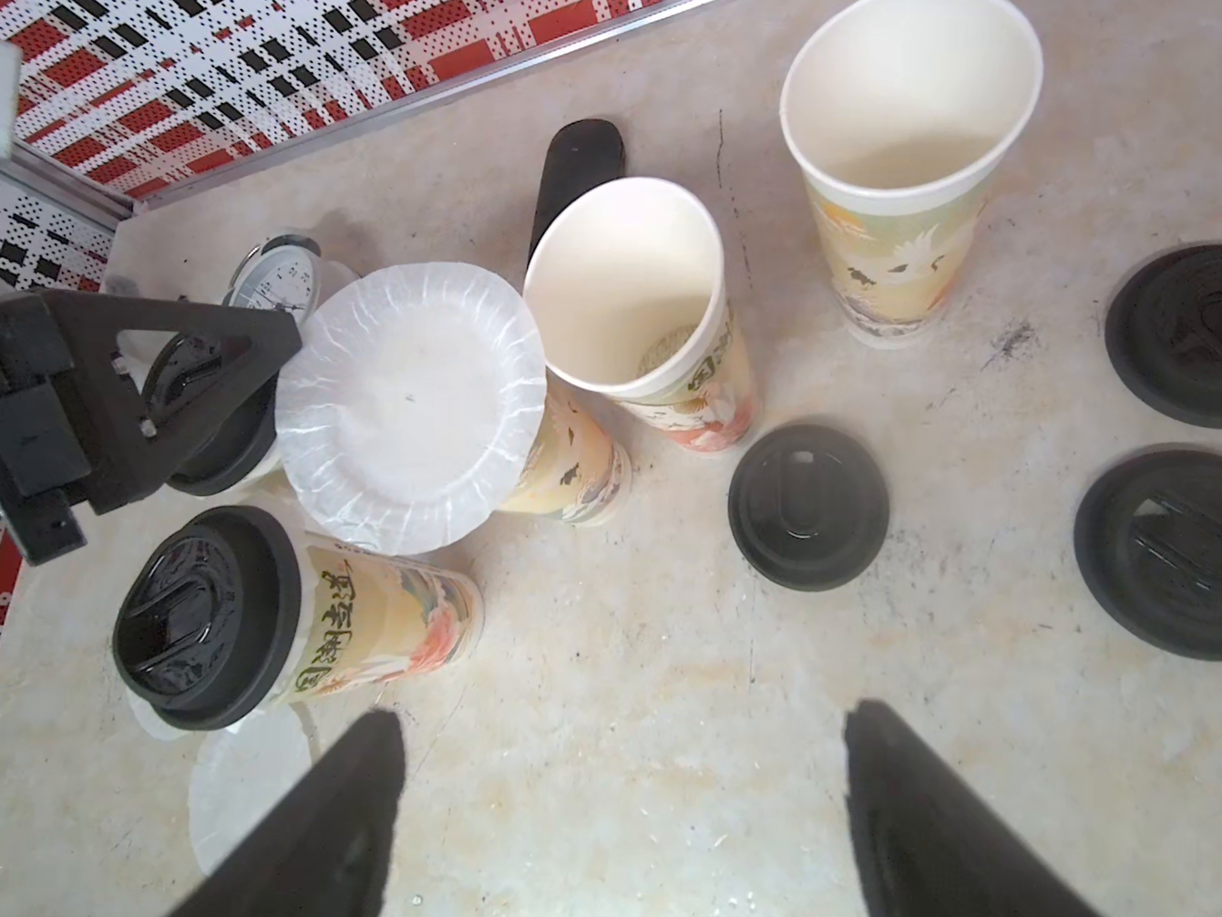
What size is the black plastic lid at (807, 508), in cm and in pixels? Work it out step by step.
Actual size ≈ 8.7 cm
Edge pixels: (752, 564), (865, 451)
Apparent size = sqrt((865 - 752)^2 + (564 - 451)^2) = 160 px
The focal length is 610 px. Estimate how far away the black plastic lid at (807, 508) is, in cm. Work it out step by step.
Depth = focal length * actual size / apparent size = 610 * 8.7 / 160 = 33.2 cm
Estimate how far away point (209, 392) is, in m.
0.232
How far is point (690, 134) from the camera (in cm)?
47.3
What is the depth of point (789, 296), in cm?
40.7
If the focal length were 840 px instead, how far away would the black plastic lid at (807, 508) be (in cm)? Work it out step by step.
Depth = focal length * actual size / apparent size = 840 * 8.7 / 160 = 45.7 cm
